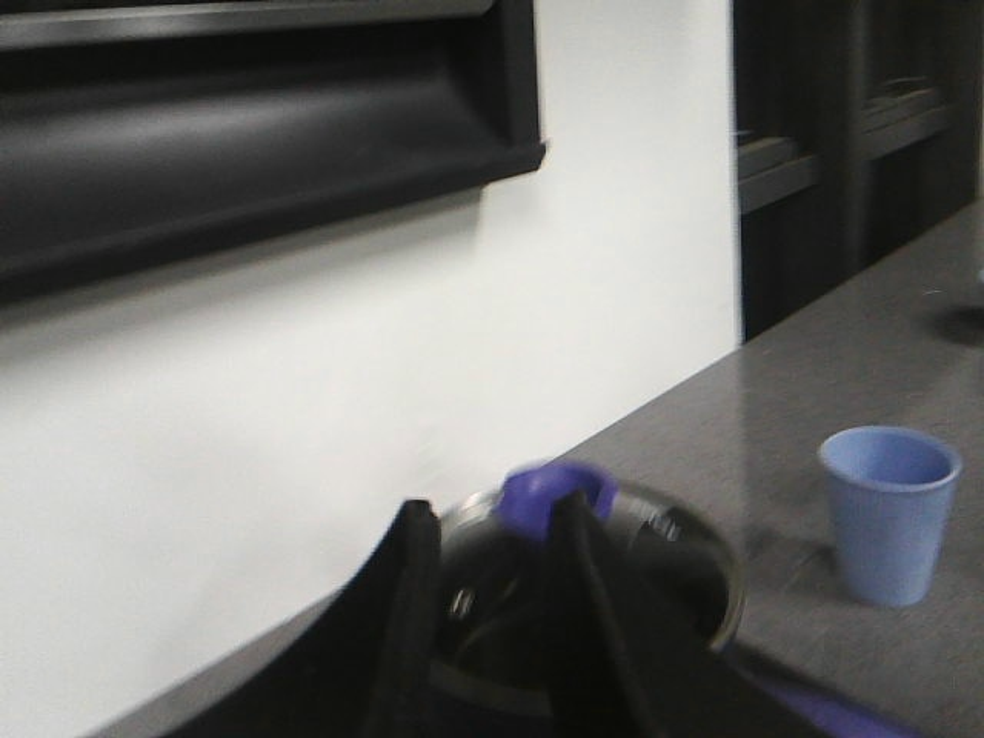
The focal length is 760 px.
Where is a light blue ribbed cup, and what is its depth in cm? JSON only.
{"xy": [903, 503], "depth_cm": 48.7}
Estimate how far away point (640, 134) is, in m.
0.767
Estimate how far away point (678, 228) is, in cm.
84.6
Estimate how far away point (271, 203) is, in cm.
44.1
